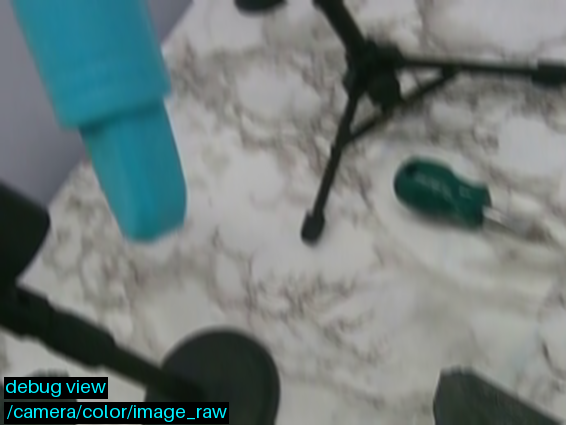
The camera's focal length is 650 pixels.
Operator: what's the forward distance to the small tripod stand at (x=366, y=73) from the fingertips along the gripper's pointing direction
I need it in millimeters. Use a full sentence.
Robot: The gripper's remaining advance to be level with the small tripod stand at (x=366, y=73) is 302 millimetres.
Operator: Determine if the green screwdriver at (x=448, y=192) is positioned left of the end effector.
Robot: No
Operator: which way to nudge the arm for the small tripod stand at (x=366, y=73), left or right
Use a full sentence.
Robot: Measured against the claw, the small tripod stand at (x=366, y=73) lies right.
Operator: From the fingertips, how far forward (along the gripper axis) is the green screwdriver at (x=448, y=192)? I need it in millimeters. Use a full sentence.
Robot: The axial distance from the jaws to the green screwdriver at (x=448, y=192) is 219 millimetres.
